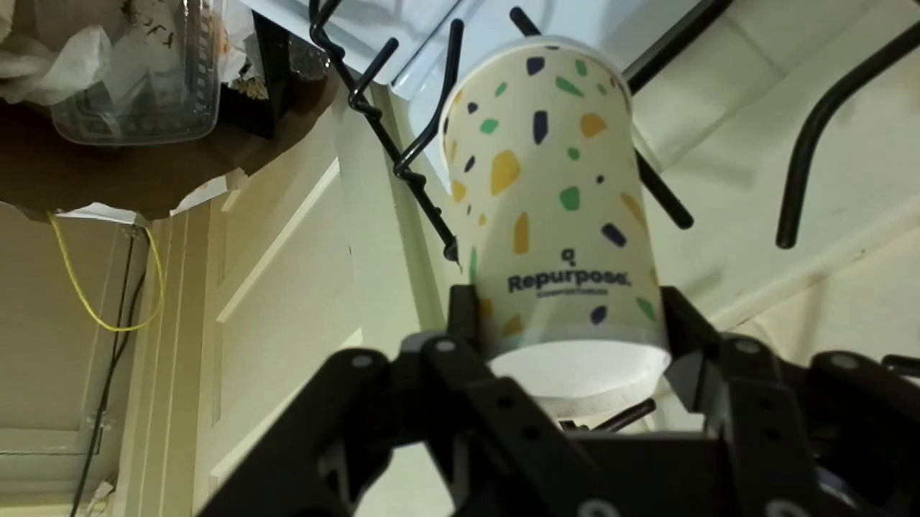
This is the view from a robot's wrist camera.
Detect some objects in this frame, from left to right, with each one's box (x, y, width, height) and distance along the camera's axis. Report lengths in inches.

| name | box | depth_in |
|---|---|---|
| crumpled white paper towel | [0, 0, 111, 106] | 18.4 |
| brown paper bag | [0, 78, 339, 142] | 20.5 |
| clear plastic container | [36, 0, 188, 146] | 23.8 |
| white cabinet | [114, 89, 336, 428] | 40.2 |
| crumpled white paper towel | [218, 0, 46, 83] | 21.4 |

